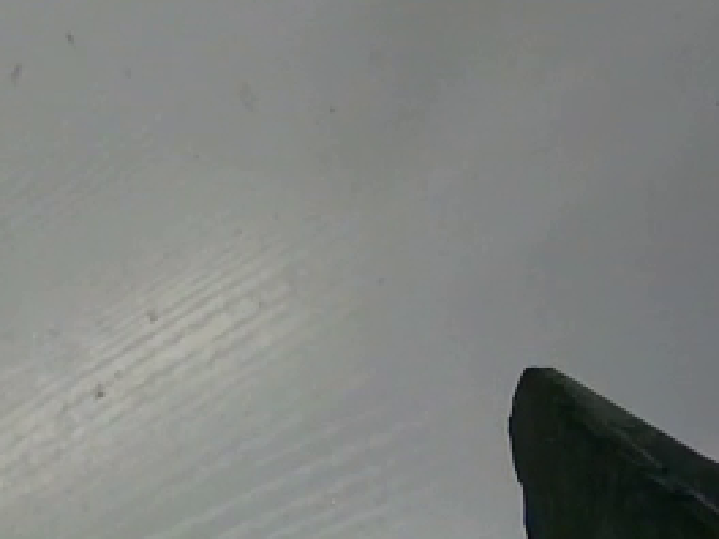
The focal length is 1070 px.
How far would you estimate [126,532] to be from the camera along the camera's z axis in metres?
0.307

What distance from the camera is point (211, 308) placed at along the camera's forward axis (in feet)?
0.977

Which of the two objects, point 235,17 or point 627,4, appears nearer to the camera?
point 627,4

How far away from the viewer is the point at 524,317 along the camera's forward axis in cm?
27.9

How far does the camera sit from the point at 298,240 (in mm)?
292

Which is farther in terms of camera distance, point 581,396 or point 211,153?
point 211,153

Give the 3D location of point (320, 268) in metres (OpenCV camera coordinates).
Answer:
(-0.011, 0.000, 0.290)

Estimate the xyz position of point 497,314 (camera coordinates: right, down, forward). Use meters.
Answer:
(0.035, 0.011, 0.280)

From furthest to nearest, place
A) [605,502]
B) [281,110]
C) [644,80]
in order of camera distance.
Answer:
1. [281,110]
2. [644,80]
3. [605,502]

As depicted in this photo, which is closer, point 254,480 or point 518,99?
point 518,99

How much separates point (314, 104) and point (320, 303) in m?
0.054

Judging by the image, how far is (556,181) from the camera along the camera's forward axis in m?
0.276

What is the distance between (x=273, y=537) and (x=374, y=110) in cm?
12.0

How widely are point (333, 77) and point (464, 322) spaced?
0.074 m

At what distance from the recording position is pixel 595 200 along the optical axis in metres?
0.274

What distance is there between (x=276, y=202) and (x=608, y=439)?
186mm

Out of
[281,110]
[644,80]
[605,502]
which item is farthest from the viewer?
[281,110]

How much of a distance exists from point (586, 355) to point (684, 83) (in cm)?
7.1

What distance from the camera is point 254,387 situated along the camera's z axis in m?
0.296

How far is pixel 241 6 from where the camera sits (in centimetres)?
29.2

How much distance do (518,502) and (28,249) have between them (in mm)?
156

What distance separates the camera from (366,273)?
0.943 feet

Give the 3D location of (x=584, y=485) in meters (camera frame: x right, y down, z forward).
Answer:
(0.025, 0.024, 0.122)
